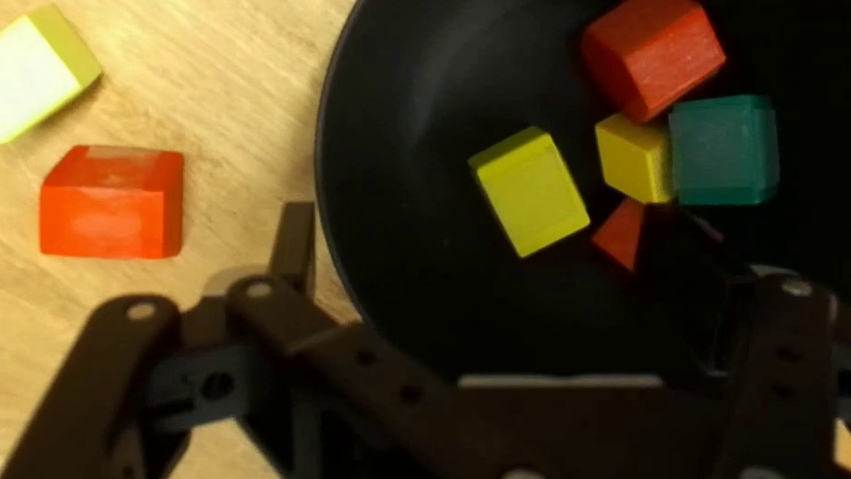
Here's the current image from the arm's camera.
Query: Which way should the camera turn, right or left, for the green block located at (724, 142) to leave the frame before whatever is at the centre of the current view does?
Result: Left
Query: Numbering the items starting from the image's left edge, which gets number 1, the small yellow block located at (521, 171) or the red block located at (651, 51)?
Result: The small yellow block
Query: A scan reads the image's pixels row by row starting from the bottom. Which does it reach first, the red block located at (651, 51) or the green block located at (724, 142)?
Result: The green block
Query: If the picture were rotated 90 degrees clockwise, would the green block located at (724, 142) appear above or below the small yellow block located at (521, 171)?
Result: Below
